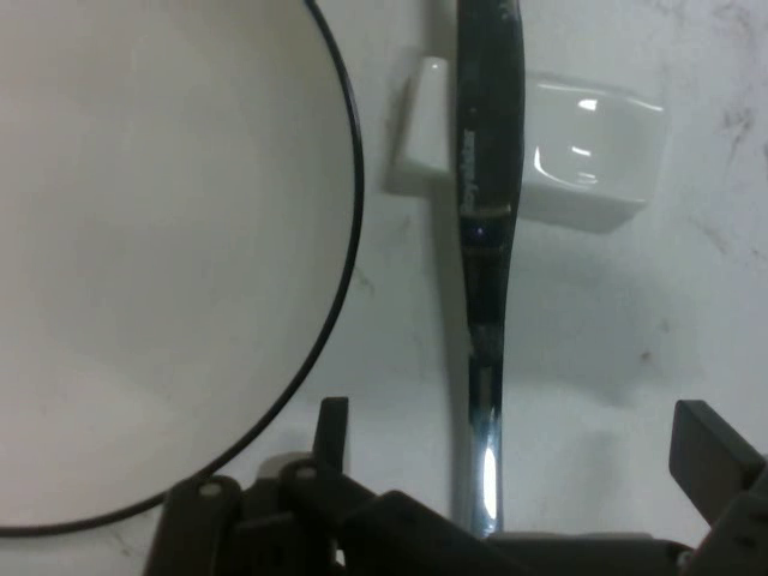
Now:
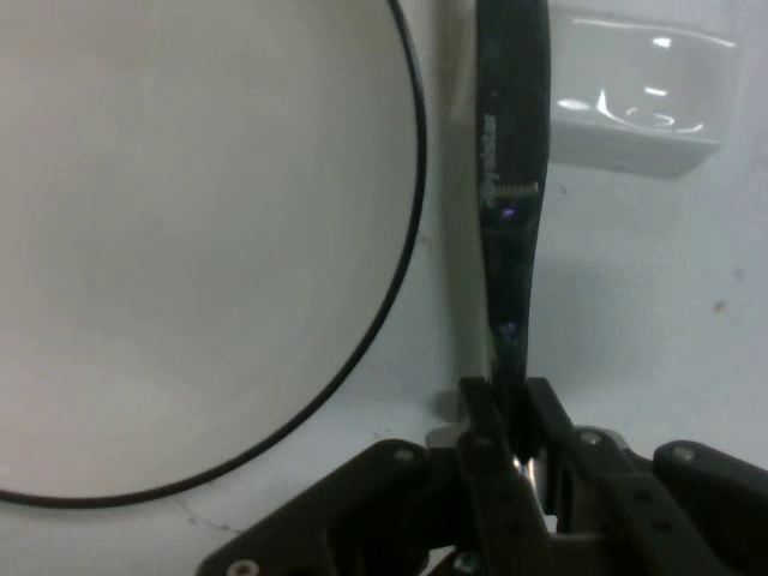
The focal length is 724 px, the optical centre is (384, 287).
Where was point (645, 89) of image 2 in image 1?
[571, 149]
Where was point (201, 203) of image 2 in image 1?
[148, 238]
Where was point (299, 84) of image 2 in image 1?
[249, 129]
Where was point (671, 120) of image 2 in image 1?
[594, 179]
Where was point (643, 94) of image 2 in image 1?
[570, 153]
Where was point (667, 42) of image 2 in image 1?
[594, 105]
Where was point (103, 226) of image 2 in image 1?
[51, 257]
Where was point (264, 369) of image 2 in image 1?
[203, 403]
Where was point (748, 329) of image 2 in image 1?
[673, 379]
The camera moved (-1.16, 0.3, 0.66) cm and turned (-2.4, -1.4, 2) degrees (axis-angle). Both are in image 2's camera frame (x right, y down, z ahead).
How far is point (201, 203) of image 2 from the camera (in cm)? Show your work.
Same point in image 1: (148, 238)
Lens distortion: small
Without the rotation = (148, 238) rotated by (2.4, 1.4, -2) degrees = (165, 216)
Parallax in x = 165 - 201 = -36 px
Pixels from centre = 165 - 384 = -219 px
Depth = (focal length * move right - pixels from centre * move ahead) / parallax = (724 * (-1.16) - (-219) * 0.66) / (-36) = (-839.84 - (-144.54)) / (-36) = -695.3 / (-36) = 19.3 cm
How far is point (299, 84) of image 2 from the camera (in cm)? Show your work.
Same point in image 1: (249, 129)
Lens distortion: small
Without the rotation = (249, 129) rotated by (2.4, 1.4, -2) degrees = (260, 102)
Parallax in x = 260 - 299 = -39 px
Pixels from centre = 260 - 384 = -124 px
Depth = (focal length * move right - pixels from centre * move ahead) / parallax = (724 * (-1.16) - (-124) * 0.66) / (-39) = (-839.84 - (-81.84)) / (-39) = -758 / (-39) = 19.4 cm
